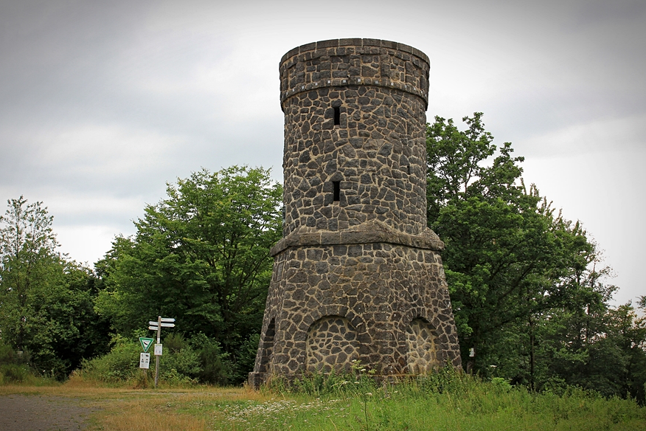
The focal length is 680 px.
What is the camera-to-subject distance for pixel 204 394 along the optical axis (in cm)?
1726

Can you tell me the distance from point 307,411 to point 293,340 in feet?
15.1

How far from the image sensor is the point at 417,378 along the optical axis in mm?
16155

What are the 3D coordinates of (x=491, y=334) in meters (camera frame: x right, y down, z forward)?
(6.24, 4.41, 25.06)

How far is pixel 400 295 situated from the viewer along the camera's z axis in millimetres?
16714

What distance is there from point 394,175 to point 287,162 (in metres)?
2.95

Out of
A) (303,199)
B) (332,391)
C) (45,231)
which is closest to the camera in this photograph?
(332,391)

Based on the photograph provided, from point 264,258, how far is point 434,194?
7604 millimetres

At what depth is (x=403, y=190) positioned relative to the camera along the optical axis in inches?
704

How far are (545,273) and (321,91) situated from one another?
12.0 metres

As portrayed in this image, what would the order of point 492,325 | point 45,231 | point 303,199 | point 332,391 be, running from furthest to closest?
point 45,231 > point 492,325 > point 303,199 > point 332,391

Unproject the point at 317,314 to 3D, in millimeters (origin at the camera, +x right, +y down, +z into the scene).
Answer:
(-135, 2411, 16524)

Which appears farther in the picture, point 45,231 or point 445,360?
point 45,231

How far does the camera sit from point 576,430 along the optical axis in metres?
10.1

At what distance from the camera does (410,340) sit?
16745mm

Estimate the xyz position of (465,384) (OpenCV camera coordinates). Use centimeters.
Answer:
(332, 392, 1573)

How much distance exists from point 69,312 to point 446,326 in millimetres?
22180

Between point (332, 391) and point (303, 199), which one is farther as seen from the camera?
point (303, 199)

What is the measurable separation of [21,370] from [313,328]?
10748 mm

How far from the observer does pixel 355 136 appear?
58.0 feet

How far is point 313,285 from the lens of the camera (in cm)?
1681

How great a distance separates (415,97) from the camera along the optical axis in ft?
61.6

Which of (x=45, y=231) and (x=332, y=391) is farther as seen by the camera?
(x=45, y=231)
